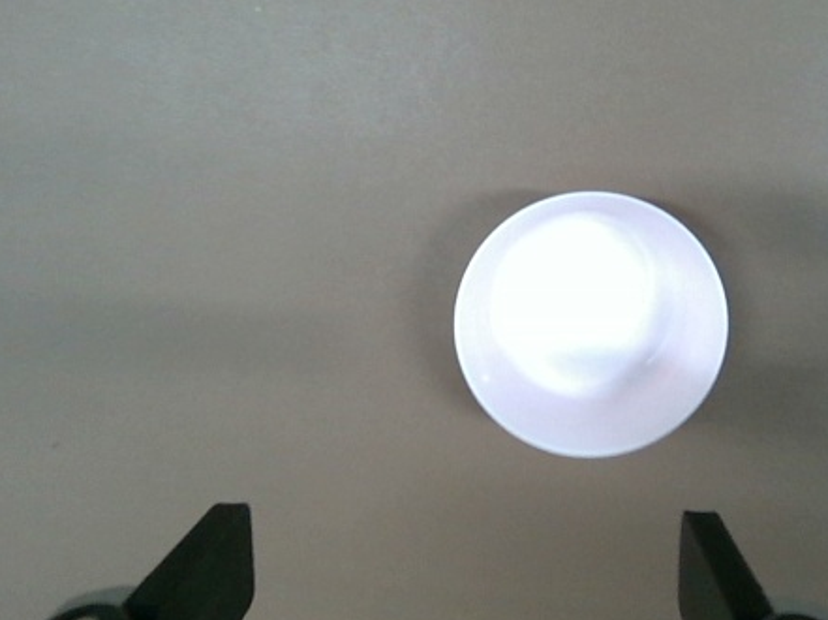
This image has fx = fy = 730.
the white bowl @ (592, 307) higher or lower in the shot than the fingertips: higher
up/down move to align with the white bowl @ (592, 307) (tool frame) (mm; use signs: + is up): 30
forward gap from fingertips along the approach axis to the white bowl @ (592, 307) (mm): 200
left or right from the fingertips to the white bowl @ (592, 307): right
